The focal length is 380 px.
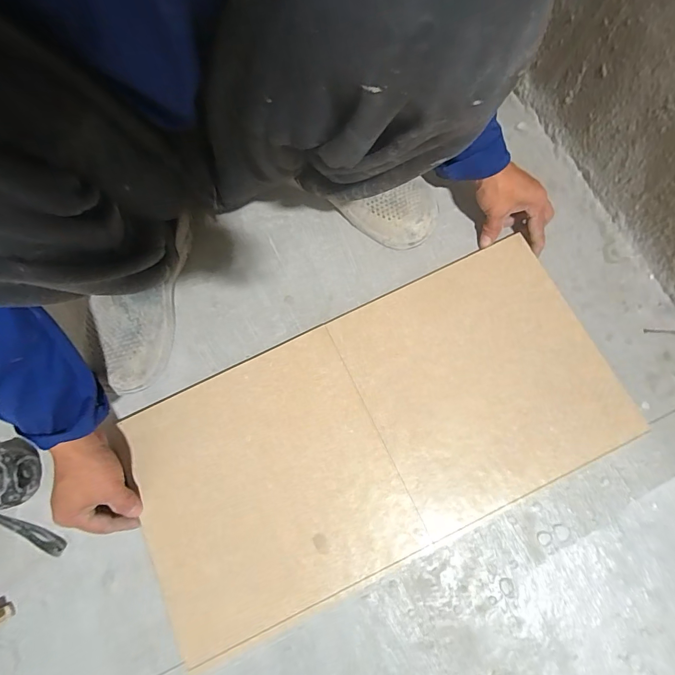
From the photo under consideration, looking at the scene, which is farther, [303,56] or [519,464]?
[519,464]

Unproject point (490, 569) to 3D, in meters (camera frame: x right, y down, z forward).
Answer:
(0.176, 0.266, 0.421)

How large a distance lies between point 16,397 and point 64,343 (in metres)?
0.060

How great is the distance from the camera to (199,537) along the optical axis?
441 millimetres

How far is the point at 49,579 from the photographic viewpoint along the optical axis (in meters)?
0.452

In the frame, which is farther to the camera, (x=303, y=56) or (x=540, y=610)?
(x=540, y=610)

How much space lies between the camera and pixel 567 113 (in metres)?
0.514

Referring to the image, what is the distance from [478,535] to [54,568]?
501 mm

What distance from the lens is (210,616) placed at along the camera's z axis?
41.8 cm

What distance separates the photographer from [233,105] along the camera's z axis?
0.786ft

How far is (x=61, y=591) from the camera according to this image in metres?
0.448

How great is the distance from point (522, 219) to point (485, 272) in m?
0.101

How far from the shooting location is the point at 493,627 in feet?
1.333

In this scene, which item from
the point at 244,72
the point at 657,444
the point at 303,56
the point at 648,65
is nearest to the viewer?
the point at 303,56

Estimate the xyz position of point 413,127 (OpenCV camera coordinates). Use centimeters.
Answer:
(3.7, -10.1, 18.1)

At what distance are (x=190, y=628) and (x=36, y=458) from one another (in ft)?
0.915

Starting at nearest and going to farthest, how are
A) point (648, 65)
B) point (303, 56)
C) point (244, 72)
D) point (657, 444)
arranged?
point (303, 56), point (244, 72), point (648, 65), point (657, 444)

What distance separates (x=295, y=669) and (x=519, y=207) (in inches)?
23.66

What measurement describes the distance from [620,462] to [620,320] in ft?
0.598

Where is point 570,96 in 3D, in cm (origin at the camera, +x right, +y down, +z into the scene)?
(31.4, -32.4, 50.0)

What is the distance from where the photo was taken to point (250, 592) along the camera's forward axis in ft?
1.384

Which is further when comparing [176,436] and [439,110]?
[176,436]

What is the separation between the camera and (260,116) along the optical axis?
0.752 feet
